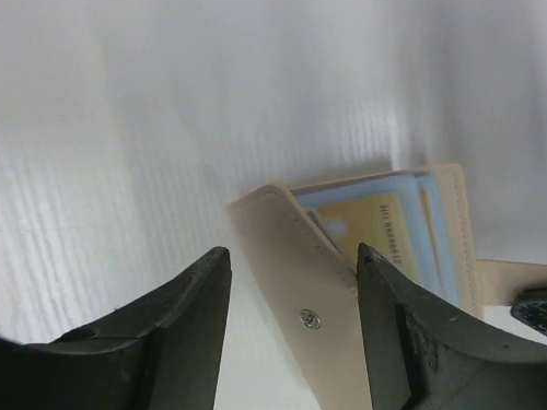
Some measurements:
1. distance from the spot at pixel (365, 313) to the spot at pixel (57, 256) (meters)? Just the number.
0.137
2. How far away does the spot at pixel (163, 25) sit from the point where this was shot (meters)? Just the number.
0.179
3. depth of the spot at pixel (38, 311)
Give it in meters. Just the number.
0.192
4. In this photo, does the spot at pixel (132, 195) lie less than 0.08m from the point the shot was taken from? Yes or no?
no
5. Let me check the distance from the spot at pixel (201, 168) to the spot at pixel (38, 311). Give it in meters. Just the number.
0.096
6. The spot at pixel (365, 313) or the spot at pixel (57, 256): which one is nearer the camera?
spot at pixel (365, 313)
